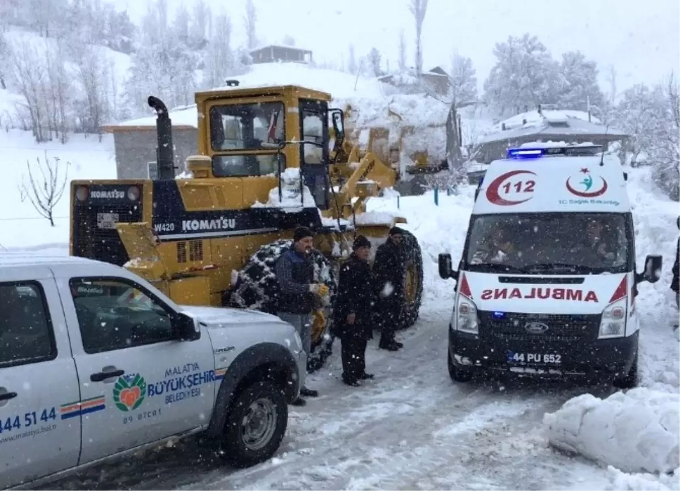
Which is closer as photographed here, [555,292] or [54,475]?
[54,475]

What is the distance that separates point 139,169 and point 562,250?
29147 millimetres

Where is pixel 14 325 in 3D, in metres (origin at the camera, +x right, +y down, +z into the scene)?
(-1.80, 0.44, 3.73)

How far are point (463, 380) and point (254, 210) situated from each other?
313cm

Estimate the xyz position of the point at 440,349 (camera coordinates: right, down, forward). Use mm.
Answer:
(1307, 1359, 8836)

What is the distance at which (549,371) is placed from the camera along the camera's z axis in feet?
21.3

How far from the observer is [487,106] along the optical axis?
72812 mm

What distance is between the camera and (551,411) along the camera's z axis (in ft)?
21.1

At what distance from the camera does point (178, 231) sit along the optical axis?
718 cm

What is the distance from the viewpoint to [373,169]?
1035 centimetres

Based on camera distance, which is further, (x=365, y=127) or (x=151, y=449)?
(x=365, y=127)

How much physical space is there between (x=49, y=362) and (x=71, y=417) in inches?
13.7

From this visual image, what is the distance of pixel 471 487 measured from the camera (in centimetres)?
485

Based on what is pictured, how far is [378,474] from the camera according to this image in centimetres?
508

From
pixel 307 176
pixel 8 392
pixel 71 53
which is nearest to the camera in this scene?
pixel 8 392

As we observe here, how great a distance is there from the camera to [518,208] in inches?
307

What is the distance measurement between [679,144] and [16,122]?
151 feet

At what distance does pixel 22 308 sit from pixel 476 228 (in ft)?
17.4

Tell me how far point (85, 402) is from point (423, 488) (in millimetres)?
2419

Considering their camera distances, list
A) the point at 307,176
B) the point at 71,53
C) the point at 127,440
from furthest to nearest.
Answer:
the point at 71,53 → the point at 307,176 → the point at 127,440

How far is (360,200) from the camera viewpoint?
33.3 feet

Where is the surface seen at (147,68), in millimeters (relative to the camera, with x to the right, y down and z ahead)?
(-17880, -16357, 62656)

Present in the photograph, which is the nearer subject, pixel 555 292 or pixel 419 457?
pixel 419 457
